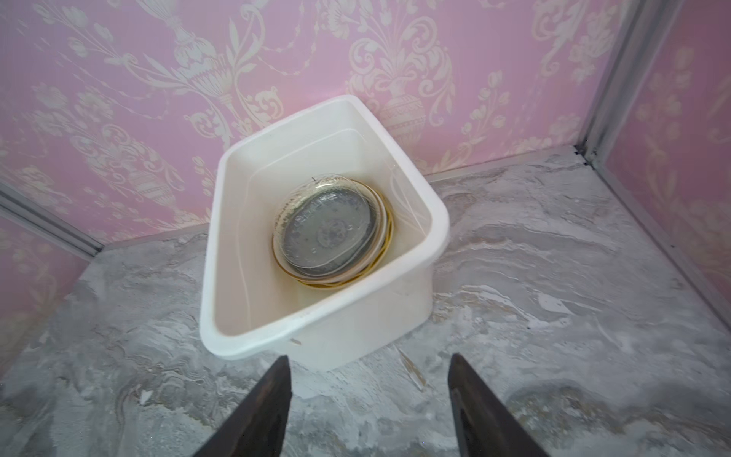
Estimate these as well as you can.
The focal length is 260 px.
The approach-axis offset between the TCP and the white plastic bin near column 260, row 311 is 15 cm.
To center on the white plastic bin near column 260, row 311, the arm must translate left.
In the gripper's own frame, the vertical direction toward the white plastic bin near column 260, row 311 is down.
